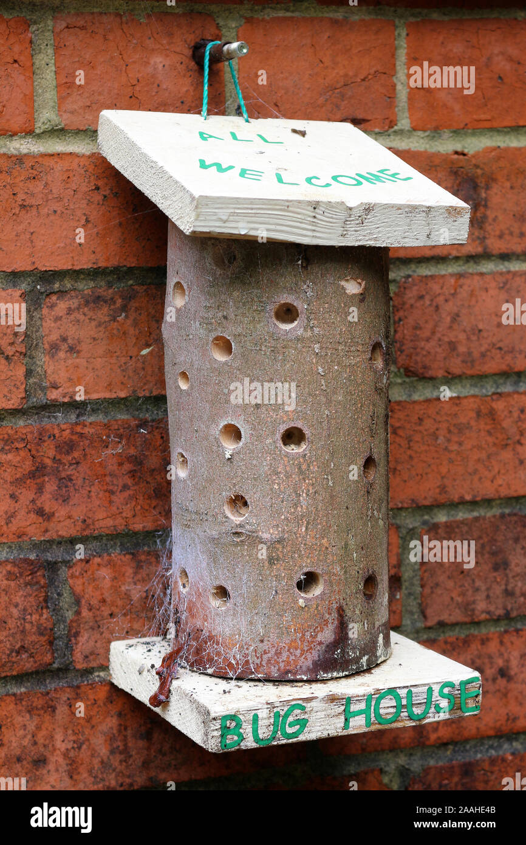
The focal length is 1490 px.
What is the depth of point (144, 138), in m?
0.780
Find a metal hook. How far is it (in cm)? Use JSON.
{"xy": [218, 51], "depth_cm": 83.1}
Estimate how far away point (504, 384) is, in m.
0.935
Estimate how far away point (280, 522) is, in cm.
76.9
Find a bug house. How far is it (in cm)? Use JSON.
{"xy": [281, 430], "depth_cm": 76.5}
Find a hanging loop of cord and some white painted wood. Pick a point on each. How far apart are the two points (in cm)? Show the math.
Hanging loop of cord: pixel (206, 84), depth ≈ 84.0 cm
White painted wood: pixel (274, 697), depth ≈ 75.5 cm
Gap across the image ≈ 33.3 cm
Depth gap = 84.0 - 75.5 = 8.5 cm
Total distance = √(gap across the image² + depth gap²) = √(33.3² + 8.5²) = 34.4 cm
